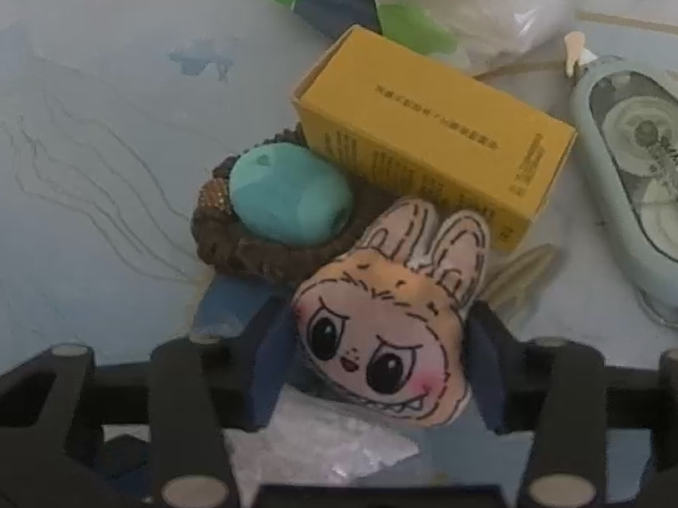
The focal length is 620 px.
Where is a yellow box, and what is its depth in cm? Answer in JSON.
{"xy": [437, 141], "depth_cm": 16.1}
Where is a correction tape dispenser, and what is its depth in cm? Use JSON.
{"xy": [671, 175], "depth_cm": 16.3}
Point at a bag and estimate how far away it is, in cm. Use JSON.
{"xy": [312, 451], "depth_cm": 13.6}
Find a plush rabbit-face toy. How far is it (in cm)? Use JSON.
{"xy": [387, 334], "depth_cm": 12.9}
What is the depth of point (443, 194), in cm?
16.5
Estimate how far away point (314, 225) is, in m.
0.181
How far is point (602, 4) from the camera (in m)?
0.218
